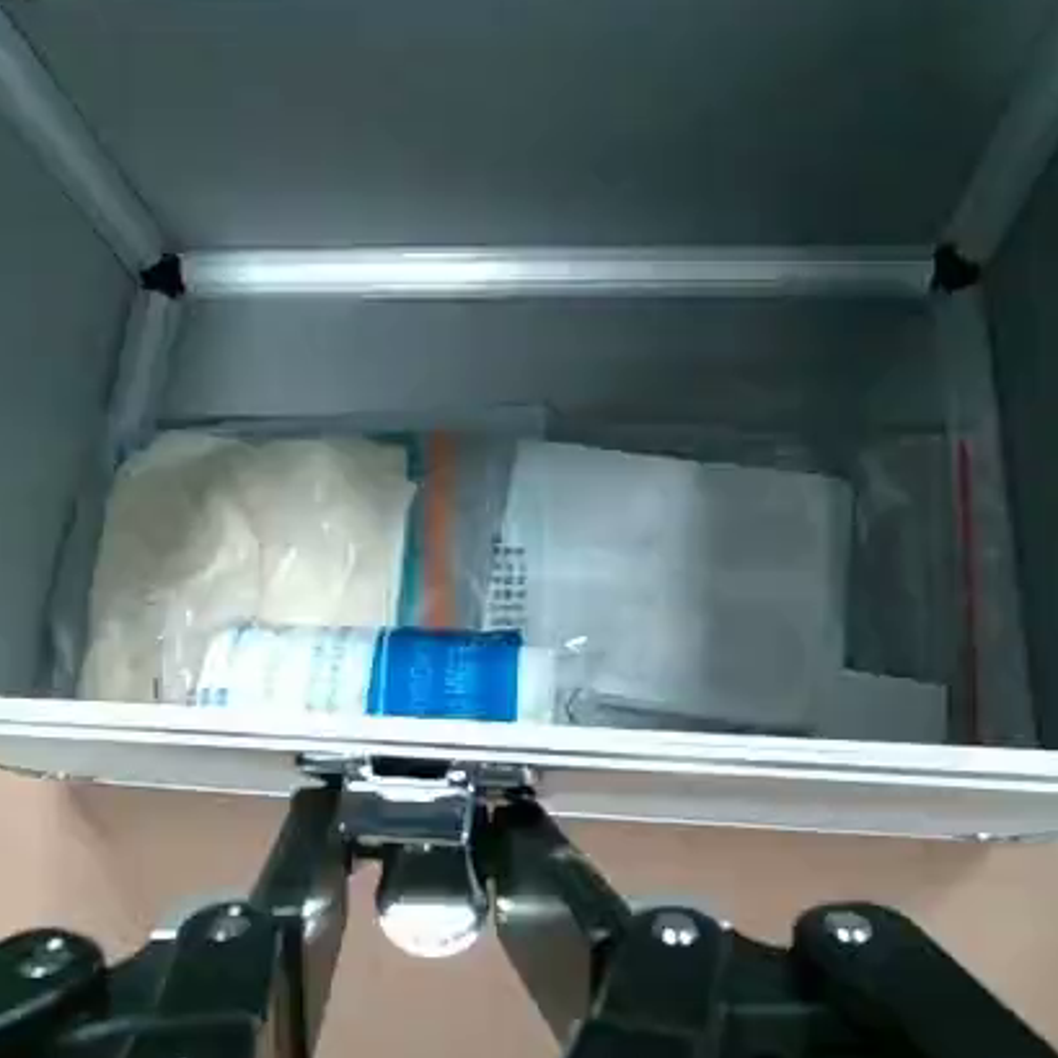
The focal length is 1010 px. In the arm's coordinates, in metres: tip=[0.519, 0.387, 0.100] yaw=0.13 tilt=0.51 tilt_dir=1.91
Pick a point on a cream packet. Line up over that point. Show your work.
Cream packet: at (241, 572)
Going straight down, the gripper lands at: (434, 836)
Error right in the picture ~ -0.065 m
Error up in the picture ~ 0.069 m
Picture right, in the arm's axes = (cos(yaw), sin(yaw)) = (cos(0.13), sin(0.13)) = (0.992, 0.130)
Picture up, in the arm's axes = (-sin(yaw), cos(yaw)) = (-0.130, 0.992)
Move = error right * picture right + error up * picture up = -0.065 * (0.992, 0.130) + 0.069 * (-0.130, 0.992) = (-0.073, 0.060) m
New position = tip + move = (0.519, 0.387) + (-0.073, 0.060) = (0.446, 0.447) m
Distance to move = sqrt((-0.073)**2 + 0.060**2) = 0.094 m
Lined up before moving (within 0.02 m)? 0.094 >= 0.02, so no
